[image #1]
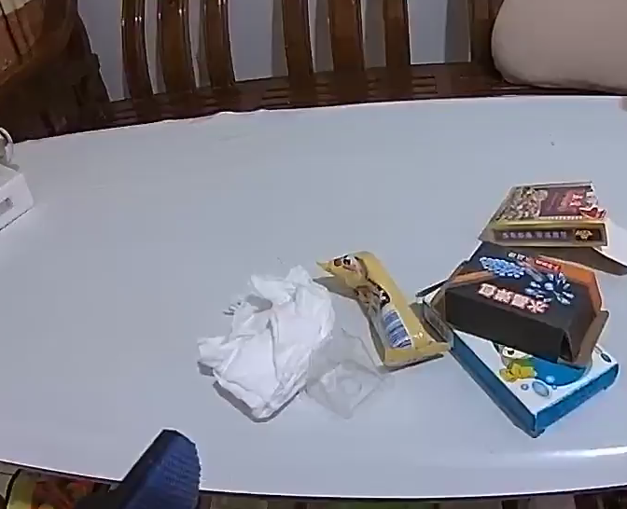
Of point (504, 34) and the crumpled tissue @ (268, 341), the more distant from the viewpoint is point (504, 34).
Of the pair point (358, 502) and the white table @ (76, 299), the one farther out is the white table @ (76, 299).
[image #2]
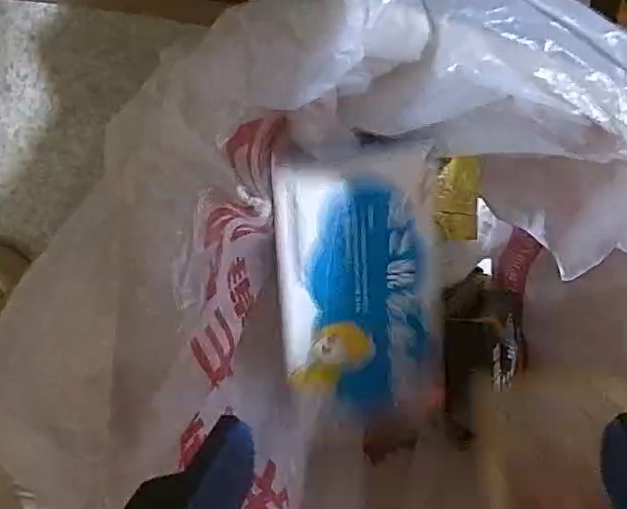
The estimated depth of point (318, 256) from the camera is 20.5 cm.
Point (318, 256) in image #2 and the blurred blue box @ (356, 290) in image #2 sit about 1.9 cm from each other.
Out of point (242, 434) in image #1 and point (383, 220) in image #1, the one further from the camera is point (383, 220) in image #1.
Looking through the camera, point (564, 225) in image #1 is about 34.9 cm away.
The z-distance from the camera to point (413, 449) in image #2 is 31.0 cm.
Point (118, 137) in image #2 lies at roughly 11.5 cm from the camera.
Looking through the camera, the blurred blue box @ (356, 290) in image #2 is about 20.9 cm away.
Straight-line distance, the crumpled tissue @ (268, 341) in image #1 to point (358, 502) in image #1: 10.2 cm.
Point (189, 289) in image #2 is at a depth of 14.8 cm.
